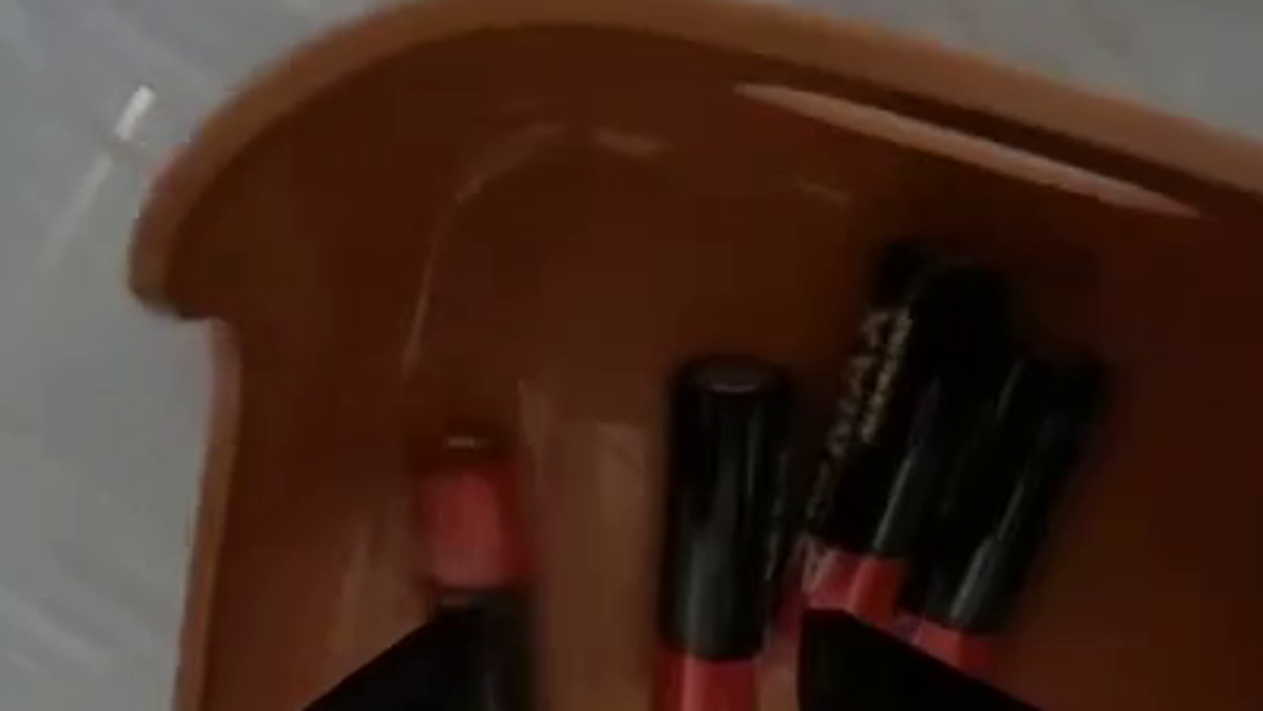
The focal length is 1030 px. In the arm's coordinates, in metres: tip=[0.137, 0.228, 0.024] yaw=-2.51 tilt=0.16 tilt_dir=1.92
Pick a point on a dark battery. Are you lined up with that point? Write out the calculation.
Dark battery: pixel (727, 393)
Where the gripper would land: (643, 509)
Error right in the picture ≈ 0.009 m
Error up in the picture ≈ 0.019 m
Picture right, in the arm's axes = (cos(yaw), sin(yaw)) = (cos(-2.51), sin(-2.51)) = (-0.807, -0.590)
Picture up, in the arm's axes = (-sin(yaw), cos(yaw)) = (0.590, -0.807)
Move = error right * picture right + error up * picture up = 0.009 * (-0.807, -0.590) + 0.019 * (0.590, -0.807) = (0.004, -0.021) m
New position = tip + move = (0.137, 0.228) + (0.004, -0.021) = (0.141, 0.207) m
Distance to move = sqrt(0.004^2 + (-0.021)^2) = 0.021 m
Lined up (within 0.02 m)? 0.021 >= 0.02, so no
